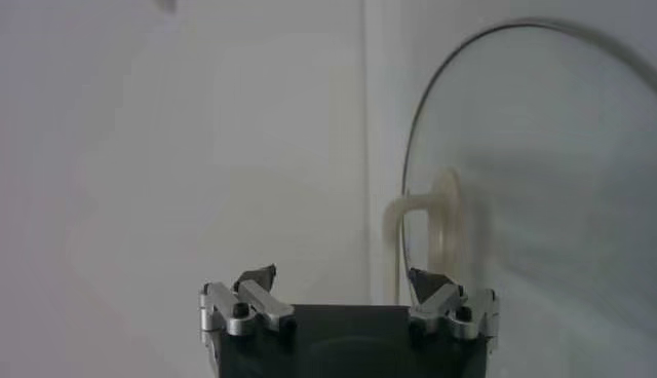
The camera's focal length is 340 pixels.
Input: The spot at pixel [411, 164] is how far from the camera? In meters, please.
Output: 0.330 m
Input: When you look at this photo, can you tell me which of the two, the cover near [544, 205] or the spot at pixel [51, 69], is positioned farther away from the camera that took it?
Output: the spot at pixel [51, 69]
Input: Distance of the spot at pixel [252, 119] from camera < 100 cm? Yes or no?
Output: yes
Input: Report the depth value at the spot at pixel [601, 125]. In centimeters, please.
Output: 13.5 cm
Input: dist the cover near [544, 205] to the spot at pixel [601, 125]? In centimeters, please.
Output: 4.7 cm
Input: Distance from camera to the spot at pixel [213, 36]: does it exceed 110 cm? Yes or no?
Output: no
